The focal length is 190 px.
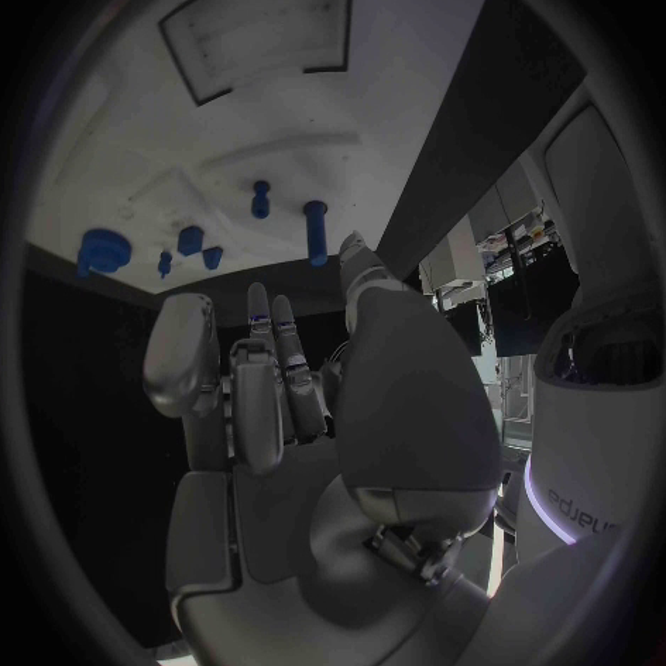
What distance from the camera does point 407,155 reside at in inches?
4.52

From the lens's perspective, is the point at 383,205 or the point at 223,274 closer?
the point at 383,205

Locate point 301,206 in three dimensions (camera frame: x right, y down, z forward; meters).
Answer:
(-0.028, -0.089, 0.153)

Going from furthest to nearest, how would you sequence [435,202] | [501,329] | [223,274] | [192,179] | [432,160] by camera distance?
[501,329], [223,274], [435,202], [432,160], [192,179]

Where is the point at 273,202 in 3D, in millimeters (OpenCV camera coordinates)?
(-50, -87, 140)

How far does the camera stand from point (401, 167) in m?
0.13

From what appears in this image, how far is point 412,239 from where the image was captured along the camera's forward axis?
0.25 metres

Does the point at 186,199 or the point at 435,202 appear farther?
the point at 435,202

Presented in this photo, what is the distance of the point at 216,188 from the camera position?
4.41 inches

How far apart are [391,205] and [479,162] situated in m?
0.09

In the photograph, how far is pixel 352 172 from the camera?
0.13m

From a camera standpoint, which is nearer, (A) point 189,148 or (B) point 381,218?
(A) point 189,148

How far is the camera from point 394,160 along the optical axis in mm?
119

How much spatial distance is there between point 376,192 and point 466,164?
0.289 feet

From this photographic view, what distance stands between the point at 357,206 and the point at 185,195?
153mm

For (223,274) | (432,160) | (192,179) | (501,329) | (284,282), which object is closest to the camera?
(192,179)

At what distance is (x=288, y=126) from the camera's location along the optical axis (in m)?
0.09

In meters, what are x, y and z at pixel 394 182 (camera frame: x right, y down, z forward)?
(0.054, -0.106, 0.142)

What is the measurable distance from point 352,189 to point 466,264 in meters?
1.71

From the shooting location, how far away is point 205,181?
10.3 cm

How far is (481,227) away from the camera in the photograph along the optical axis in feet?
2.50

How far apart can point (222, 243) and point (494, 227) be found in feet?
3.63

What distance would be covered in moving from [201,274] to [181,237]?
114 mm
